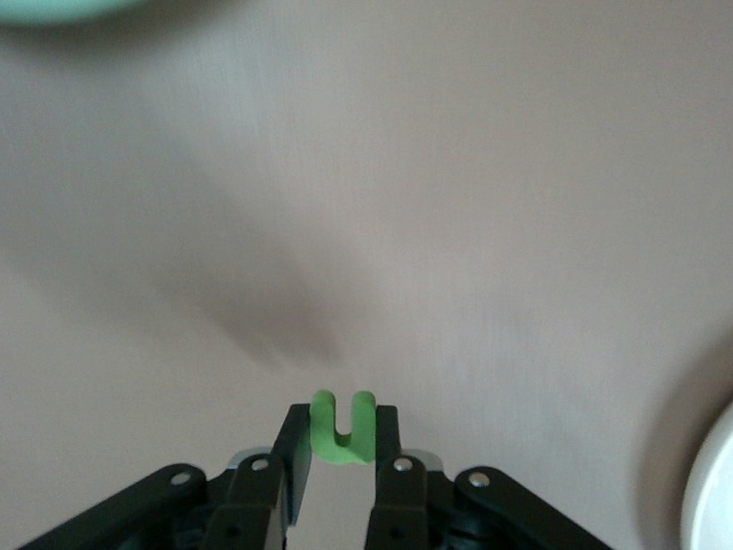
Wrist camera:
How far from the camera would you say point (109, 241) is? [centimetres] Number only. 19.5
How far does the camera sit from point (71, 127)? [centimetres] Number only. 18.7
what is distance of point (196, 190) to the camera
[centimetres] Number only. 19.5
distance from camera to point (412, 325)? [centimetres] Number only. 21.0
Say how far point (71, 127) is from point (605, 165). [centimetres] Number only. 23.8
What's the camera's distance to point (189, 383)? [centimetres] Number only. 20.7
